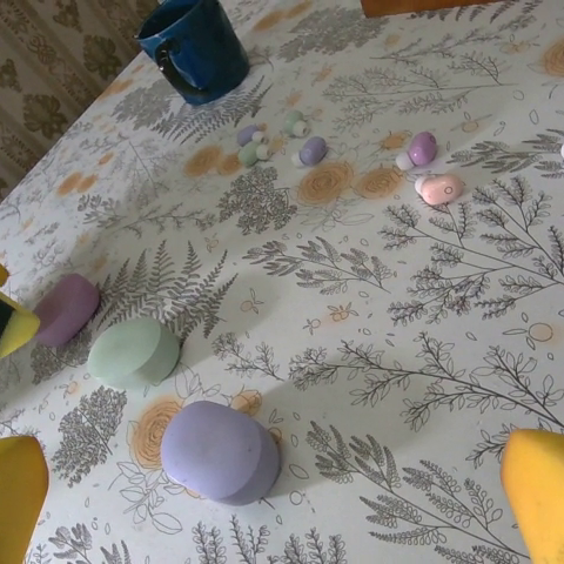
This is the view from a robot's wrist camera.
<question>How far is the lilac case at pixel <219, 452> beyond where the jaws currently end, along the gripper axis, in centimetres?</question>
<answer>8.4</answer>
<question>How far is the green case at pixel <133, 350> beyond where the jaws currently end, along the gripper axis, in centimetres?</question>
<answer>16.3</answer>
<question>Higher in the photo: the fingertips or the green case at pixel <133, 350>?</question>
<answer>The green case at pixel <133, 350>.</answer>
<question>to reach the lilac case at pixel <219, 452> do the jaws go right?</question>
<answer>No.</answer>
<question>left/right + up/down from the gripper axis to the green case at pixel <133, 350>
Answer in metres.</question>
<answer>left: 0.081, then down: 0.082</answer>
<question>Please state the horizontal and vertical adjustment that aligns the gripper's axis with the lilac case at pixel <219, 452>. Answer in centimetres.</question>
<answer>left: 2.3, then down: 8.5</answer>
